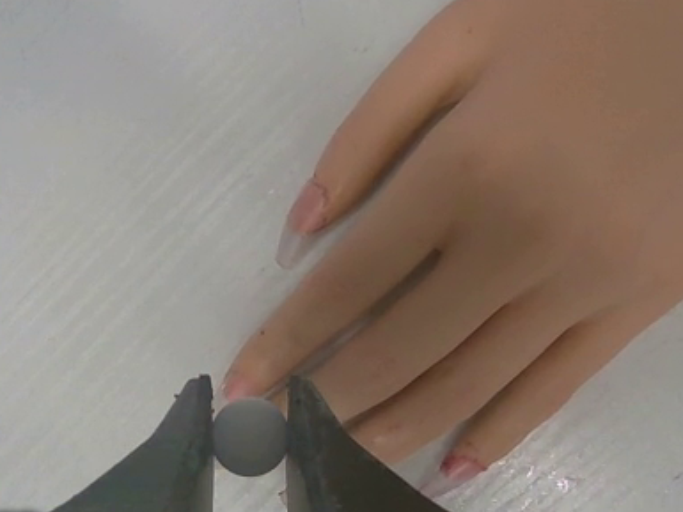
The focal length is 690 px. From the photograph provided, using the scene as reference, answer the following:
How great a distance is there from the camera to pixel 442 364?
169mm

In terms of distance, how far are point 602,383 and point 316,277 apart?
0.08 m

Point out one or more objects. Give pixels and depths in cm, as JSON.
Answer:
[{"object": "small grey round cap", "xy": [249, 436], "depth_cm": 12.9}]

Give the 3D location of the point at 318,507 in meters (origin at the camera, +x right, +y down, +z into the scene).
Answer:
(-0.003, 0.030, 0.080)

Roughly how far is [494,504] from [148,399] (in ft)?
0.33

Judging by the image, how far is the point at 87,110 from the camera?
201mm

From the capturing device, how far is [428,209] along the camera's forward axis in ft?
0.53

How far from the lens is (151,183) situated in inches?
7.78

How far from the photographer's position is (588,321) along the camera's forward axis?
16.3cm

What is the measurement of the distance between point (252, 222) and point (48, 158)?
0.216 feet

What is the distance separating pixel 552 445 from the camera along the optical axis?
0.18 metres

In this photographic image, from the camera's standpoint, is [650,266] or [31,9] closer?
[650,266]

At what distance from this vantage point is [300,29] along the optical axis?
198 mm

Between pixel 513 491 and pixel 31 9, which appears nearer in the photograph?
pixel 513 491

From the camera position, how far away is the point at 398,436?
0.574 feet

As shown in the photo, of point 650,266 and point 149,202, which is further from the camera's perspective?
point 149,202

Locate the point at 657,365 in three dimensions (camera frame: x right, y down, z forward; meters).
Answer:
(0.080, 0.028, 0.185)

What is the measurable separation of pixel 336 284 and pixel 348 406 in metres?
0.03
